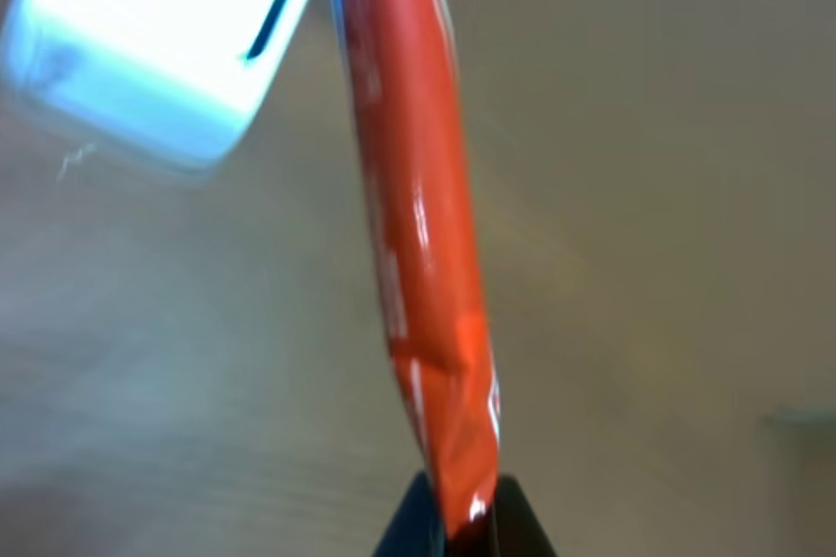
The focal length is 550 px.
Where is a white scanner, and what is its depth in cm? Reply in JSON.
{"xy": [138, 72], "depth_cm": 21.9}
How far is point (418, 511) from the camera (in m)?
0.076
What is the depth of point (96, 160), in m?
0.250
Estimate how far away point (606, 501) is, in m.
0.462
